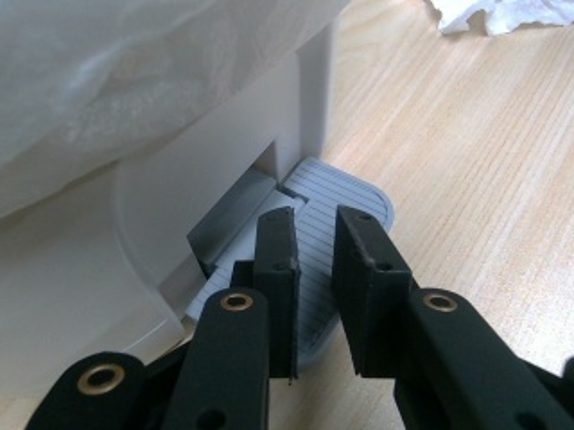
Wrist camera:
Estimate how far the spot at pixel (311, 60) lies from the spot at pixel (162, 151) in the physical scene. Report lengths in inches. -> Roughly 2.2 in in a straight line.
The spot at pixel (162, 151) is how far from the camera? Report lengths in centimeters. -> Roughly 7.0 cm from the viewpoint.
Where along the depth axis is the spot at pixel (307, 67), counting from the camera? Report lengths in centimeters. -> Roughly 11.0 cm.
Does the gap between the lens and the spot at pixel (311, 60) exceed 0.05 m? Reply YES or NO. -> YES.
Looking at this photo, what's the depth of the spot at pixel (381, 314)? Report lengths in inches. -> I'd estimate 2.8 in.
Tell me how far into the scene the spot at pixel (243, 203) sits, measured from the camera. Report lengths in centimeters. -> Estimated at 12.7 cm.
